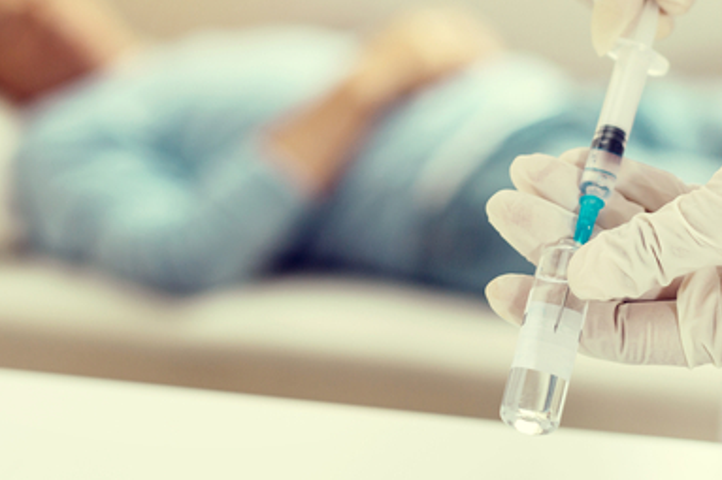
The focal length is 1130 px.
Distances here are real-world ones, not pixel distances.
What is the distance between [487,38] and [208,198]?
1.77ft

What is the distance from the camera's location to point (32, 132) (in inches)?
69.4

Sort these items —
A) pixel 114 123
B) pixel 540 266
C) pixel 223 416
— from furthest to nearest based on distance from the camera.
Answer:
pixel 114 123, pixel 223 416, pixel 540 266

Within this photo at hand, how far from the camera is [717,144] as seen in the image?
1.54m

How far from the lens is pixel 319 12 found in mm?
2135

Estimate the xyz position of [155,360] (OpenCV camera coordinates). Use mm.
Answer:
(-261, 152, 1498)

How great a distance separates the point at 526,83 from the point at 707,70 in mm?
397

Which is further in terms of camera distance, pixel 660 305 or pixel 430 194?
pixel 430 194

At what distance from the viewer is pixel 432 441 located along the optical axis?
0.56 meters

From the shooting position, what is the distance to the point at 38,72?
1929 millimetres

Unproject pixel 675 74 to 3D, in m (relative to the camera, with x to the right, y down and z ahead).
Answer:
(0.53, -0.28, 1.85)

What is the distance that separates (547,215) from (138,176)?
1.28 metres

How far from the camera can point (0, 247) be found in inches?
67.8

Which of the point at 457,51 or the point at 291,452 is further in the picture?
the point at 457,51

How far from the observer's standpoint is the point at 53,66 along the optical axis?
1931mm

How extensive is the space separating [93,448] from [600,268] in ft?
0.86

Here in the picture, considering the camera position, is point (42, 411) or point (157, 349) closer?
point (42, 411)

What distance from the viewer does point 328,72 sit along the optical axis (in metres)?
1.80

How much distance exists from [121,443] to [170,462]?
3 cm

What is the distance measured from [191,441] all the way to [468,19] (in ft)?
4.57

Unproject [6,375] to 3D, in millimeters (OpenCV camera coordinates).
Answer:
(-192, 73, 647)

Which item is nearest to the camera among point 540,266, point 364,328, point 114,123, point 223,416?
point 540,266

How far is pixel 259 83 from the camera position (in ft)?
5.82
